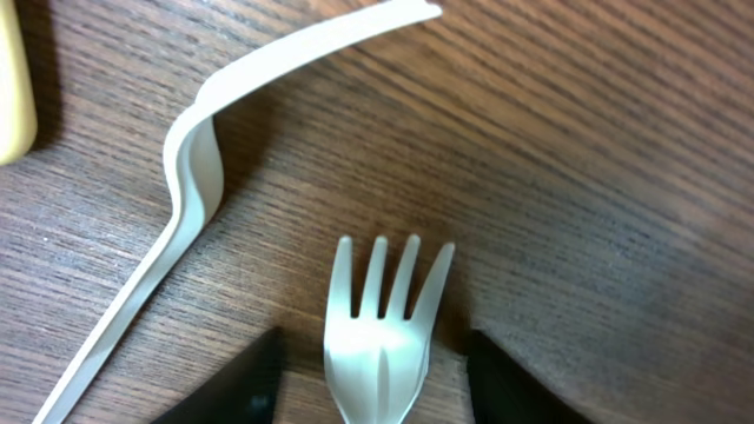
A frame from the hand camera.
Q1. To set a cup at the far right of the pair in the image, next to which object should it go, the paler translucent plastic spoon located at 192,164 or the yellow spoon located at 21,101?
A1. The paler translucent plastic spoon

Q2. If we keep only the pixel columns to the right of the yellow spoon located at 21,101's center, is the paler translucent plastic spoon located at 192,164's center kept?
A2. Yes

